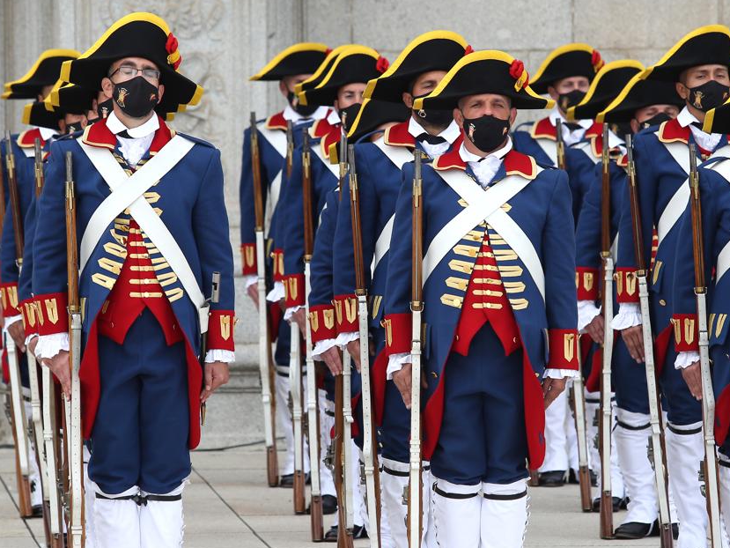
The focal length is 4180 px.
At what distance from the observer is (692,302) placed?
51.7ft

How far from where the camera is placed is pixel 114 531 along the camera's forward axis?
13601 mm

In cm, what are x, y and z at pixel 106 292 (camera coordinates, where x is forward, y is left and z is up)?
(1347, 83, -6)

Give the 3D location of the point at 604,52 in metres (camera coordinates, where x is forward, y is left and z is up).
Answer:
(25.29, -1.45, 1.34)

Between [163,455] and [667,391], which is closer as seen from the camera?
[163,455]

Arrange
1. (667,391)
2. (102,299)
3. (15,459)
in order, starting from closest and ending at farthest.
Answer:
1. (102,299)
2. (667,391)
3. (15,459)

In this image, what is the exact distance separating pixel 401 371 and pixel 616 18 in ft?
38.7

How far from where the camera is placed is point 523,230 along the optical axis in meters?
13.6

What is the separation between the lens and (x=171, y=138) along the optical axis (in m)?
13.9

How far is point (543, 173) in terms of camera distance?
13.8 meters

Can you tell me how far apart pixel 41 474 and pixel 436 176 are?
4965 mm

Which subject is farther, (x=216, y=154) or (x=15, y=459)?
(x=15, y=459)

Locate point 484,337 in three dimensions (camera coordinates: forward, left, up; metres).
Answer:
(13.56, -0.39, -0.21)

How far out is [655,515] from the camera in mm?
18383

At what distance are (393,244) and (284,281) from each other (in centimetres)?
473

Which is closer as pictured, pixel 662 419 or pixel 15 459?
pixel 662 419

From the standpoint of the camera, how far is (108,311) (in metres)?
13.6

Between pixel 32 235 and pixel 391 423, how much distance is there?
1547 millimetres

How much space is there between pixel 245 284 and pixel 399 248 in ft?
34.5

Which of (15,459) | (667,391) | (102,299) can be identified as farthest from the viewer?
(15,459)

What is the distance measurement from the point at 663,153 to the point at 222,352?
12.0 ft

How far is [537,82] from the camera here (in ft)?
72.5

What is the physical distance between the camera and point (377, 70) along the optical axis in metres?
18.4
